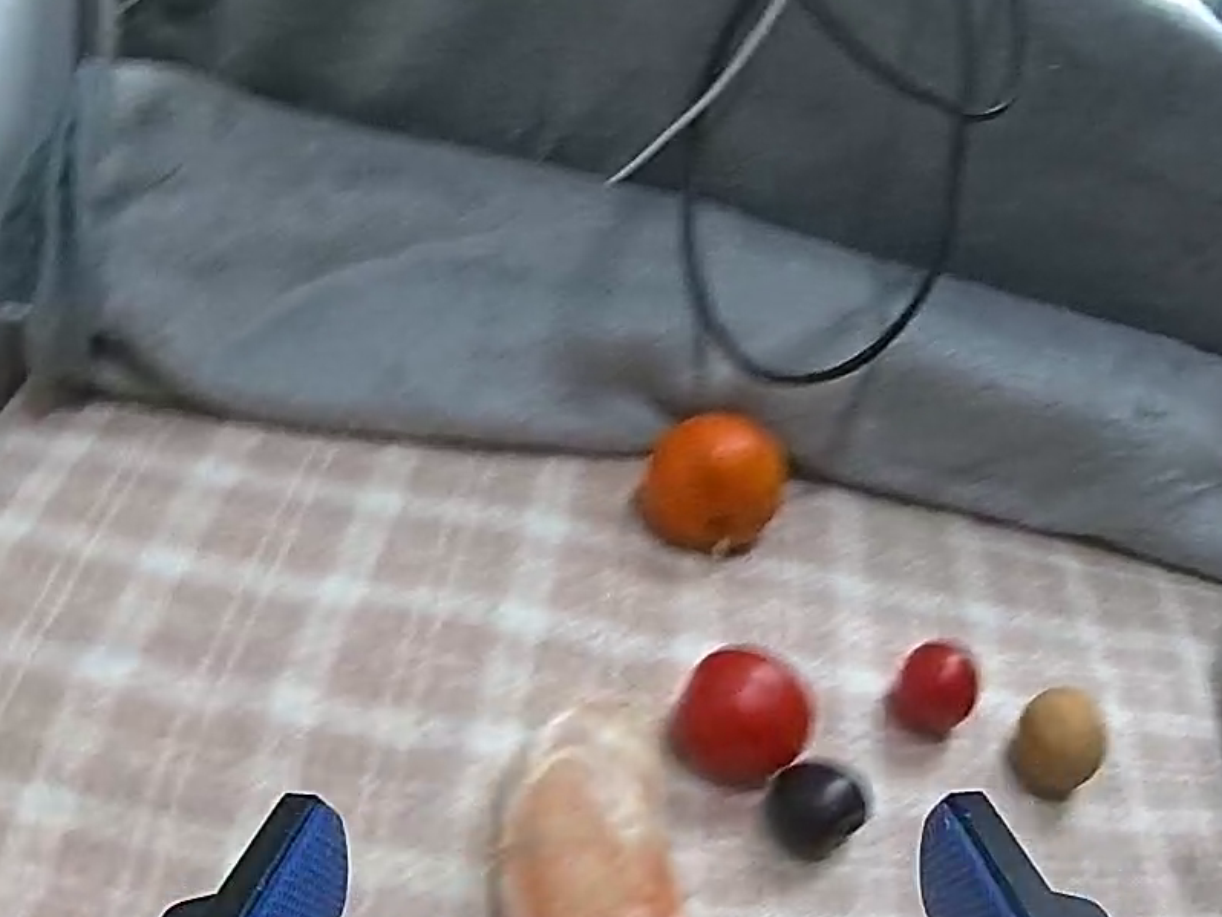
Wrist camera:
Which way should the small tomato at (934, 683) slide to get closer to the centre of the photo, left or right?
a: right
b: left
b
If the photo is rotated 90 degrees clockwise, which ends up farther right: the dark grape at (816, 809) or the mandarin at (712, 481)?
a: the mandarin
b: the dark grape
a
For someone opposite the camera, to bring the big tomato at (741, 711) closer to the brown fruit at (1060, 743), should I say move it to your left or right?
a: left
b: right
a
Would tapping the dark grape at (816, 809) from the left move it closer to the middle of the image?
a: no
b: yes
a
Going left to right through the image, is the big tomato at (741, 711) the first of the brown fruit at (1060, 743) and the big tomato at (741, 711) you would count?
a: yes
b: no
a
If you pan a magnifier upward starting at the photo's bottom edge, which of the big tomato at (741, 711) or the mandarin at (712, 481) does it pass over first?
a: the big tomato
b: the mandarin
a
